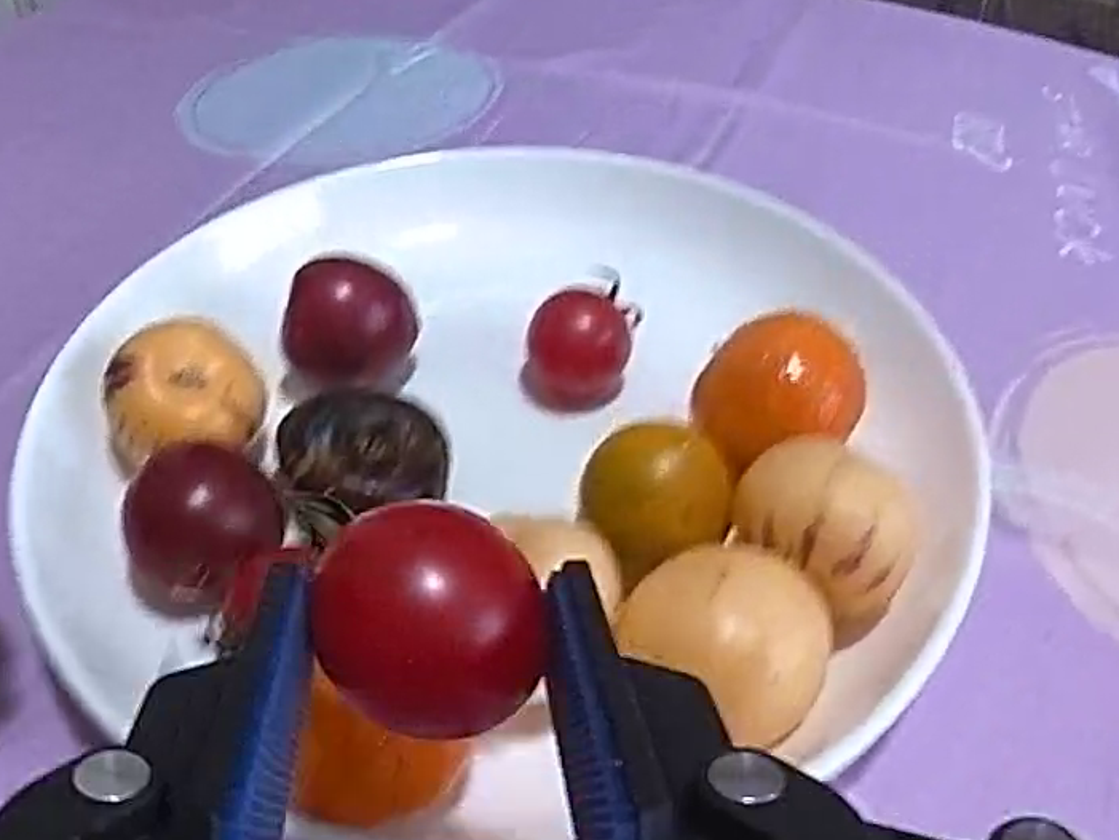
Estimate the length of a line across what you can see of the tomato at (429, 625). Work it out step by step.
True size: about 2.9 cm
Edges: (429, 503), (429, 738)
Size in pixels = 738 - 503 = 235 px
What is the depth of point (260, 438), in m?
0.29
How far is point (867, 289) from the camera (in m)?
0.28
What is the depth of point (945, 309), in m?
0.33
